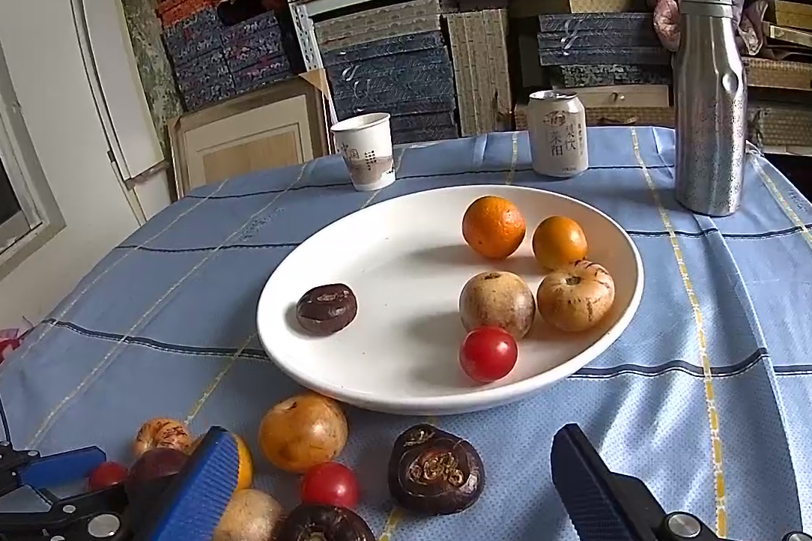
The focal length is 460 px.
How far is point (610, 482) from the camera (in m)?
0.09
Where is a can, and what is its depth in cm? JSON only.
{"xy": [553, 114], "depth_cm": 42.9}
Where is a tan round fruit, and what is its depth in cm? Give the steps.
Position in the image: (500, 300)
Edge pixels: (460, 297), (535, 309)
Span in the image = sqrt((535 - 460)**2 + (309 - 297)**2) = 76 px
Physical span ~ 4.3 cm
Depth = focal length * physical span / span in the image = 460 * 4.3 / 76 = 26.0 cm
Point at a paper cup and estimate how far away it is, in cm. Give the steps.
Position in the image: (362, 137)
Edge pixels: (344, 159), (391, 144)
Span in the image = sqrt((391 - 344)**2 + (159 - 144)**2) = 49 px
Physical span ~ 5.9 cm
Depth = focal length * physical span / span in the image = 460 * 5.9 / 49 = 55.4 cm
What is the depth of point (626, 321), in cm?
22.0
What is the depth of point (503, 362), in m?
0.23
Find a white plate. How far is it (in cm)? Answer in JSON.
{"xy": [400, 252], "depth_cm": 38.6}
